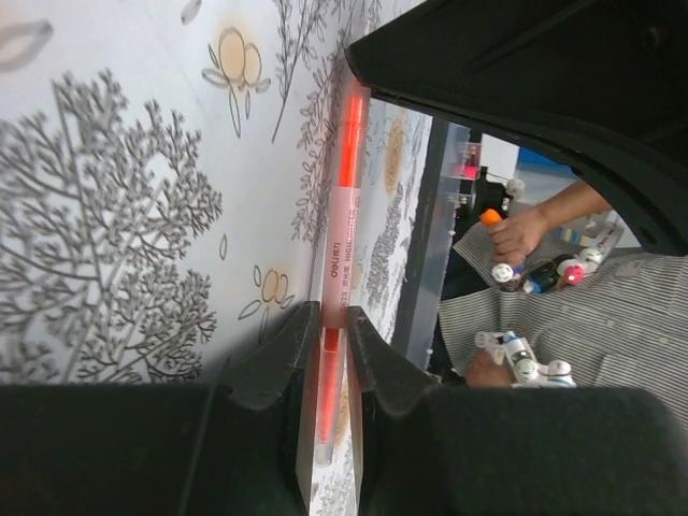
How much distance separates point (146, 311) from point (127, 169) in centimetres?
2.6

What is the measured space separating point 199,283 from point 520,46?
0.108 meters

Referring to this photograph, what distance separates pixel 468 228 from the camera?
100.8 cm

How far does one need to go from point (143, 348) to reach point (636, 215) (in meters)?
0.146

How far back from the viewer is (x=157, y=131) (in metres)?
0.072

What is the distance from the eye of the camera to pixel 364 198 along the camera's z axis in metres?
0.199

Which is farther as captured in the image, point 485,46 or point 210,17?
point 485,46

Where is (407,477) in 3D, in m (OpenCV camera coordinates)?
(0.008, 0.023, 0.045)

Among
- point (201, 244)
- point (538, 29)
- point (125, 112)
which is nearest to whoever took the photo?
point (125, 112)

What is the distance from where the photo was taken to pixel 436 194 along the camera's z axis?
46.8 cm

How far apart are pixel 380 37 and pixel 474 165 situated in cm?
86.9

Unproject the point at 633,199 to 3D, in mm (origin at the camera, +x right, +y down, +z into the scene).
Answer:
(91, -19, 127)

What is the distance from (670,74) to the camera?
108 millimetres

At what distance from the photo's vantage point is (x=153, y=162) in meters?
0.072

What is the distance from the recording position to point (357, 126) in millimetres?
136

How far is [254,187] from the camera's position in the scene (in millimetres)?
105

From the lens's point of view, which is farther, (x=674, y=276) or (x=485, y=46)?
(x=674, y=276)

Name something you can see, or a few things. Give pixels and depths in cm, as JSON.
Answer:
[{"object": "pen", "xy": [344, 215], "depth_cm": 13.9}]
